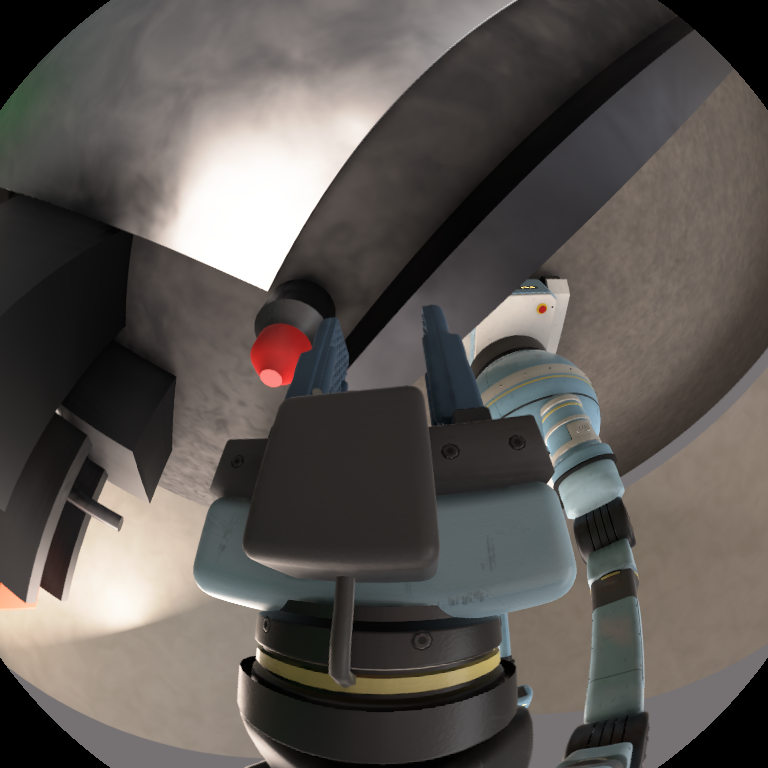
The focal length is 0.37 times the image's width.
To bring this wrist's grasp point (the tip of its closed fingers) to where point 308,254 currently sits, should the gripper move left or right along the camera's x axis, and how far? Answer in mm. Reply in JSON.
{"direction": "left", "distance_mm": 61}

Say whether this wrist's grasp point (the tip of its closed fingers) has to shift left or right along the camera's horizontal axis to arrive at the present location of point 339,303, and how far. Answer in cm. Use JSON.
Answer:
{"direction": "left", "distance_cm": 3.9}

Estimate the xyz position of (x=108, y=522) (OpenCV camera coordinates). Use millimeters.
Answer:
(-357, 180, 211)

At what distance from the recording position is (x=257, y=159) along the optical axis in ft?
0.459

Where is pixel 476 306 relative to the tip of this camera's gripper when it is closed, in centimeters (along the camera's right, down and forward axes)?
(6.2, -2.3, 2.1)

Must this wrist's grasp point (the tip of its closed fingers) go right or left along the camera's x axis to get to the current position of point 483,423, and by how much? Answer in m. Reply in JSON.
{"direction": "right", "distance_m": 0.027}

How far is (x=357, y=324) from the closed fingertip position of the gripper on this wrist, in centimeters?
10.6

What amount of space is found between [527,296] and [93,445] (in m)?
1.202

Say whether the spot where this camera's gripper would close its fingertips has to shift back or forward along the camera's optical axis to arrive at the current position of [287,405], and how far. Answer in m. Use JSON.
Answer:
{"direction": "back", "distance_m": 0.098}

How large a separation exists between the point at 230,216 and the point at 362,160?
0.106 meters

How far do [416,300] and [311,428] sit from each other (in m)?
0.142

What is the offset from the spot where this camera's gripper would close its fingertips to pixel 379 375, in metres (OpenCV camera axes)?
(-0.003, 0.022, 0.064)

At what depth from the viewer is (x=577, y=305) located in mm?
1136

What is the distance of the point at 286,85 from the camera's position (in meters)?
0.102

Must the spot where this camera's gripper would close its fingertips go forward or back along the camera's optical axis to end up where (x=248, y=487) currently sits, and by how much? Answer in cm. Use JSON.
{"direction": "back", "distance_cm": 8.8}

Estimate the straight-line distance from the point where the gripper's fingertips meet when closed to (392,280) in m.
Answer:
0.092

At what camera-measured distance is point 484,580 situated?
4.4 cm

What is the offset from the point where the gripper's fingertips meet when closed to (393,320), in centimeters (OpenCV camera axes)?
(0.7, -1.4, 3.0)

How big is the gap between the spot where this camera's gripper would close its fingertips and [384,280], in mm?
91

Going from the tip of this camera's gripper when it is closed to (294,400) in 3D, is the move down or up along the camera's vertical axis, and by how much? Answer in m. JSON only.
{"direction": "down", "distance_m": 0.032}
